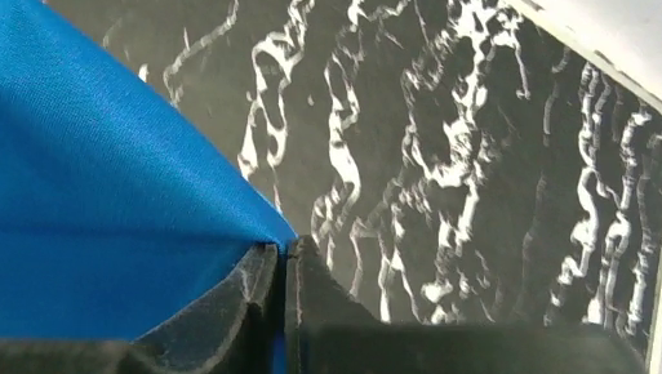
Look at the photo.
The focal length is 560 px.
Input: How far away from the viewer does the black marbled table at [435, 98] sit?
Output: Around 38.5 cm.
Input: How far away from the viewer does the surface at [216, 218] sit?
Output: Around 15.6 cm.
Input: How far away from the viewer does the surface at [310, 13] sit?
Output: Around 34.3 cm.
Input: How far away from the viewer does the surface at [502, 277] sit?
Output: Around 39.7 cm.
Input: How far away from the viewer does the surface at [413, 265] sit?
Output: Around 36.1 cm.
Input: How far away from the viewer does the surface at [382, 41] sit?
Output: Around 36.8 cm.
